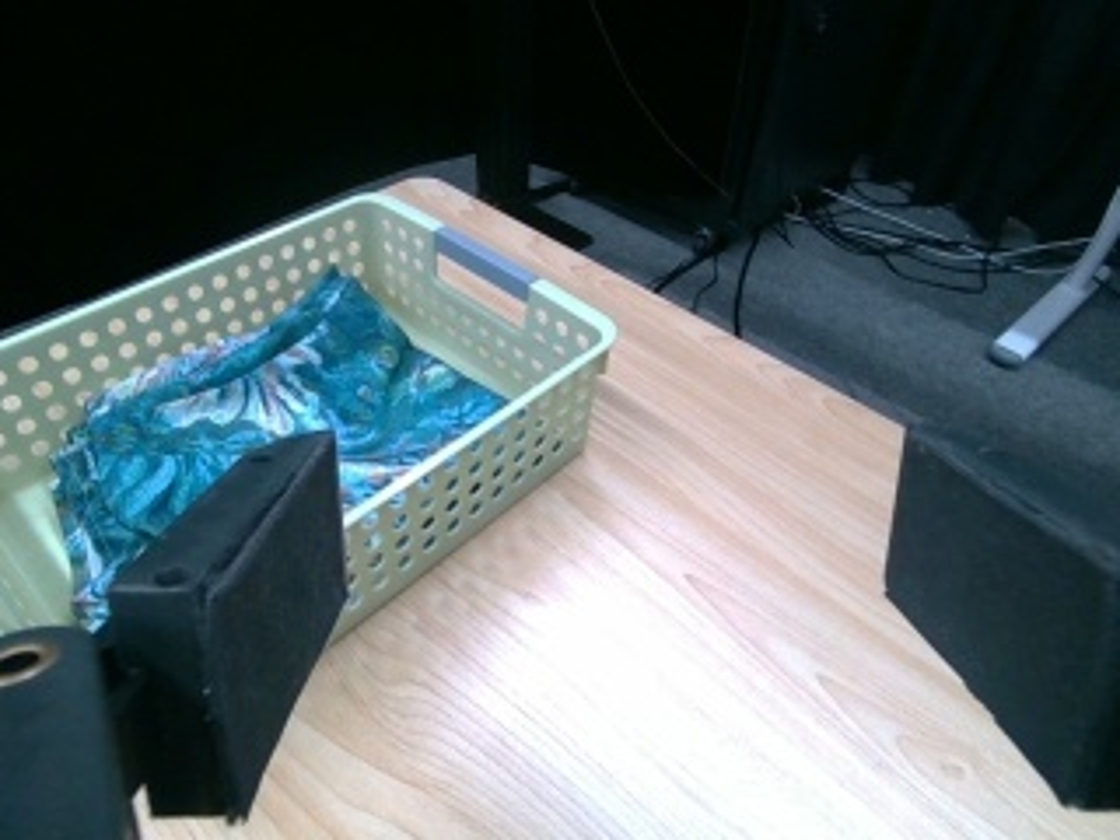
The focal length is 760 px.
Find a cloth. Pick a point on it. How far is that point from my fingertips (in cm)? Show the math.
Where the fingertips would meet: at (605, 464), depth: about 11.2 cm
Cloth: at (320, 372), depth: about 44.0 cm
Forward = object depth - fingertip depth = 44.0 - 11.2 = 32.8 cm
Right of the fingertips: about -13.9 cm
Down from the fingertips: about -3.4 cm
Straight-line distance = sqrt(forward^2 + right^2 + down^2) = sqrt(32.8^2 + (-13.9)^2 + (-3.4)^2) = 35.8 cm
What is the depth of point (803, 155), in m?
1.759
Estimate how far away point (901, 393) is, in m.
1.476
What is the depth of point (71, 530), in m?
0.375
